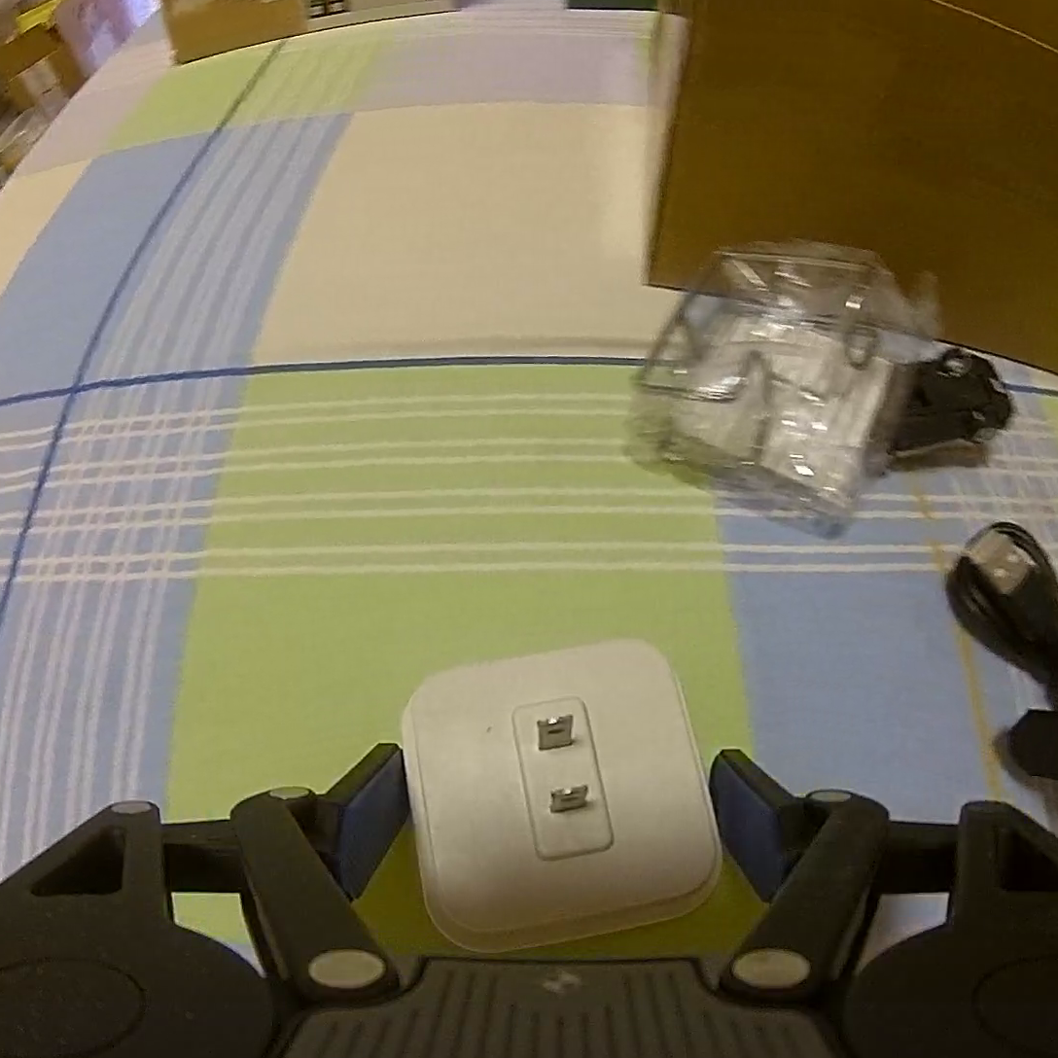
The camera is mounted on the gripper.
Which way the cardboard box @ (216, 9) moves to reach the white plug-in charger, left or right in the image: right.
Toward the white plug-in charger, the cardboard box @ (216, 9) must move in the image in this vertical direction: down.
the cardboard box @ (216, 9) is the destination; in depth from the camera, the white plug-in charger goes farther
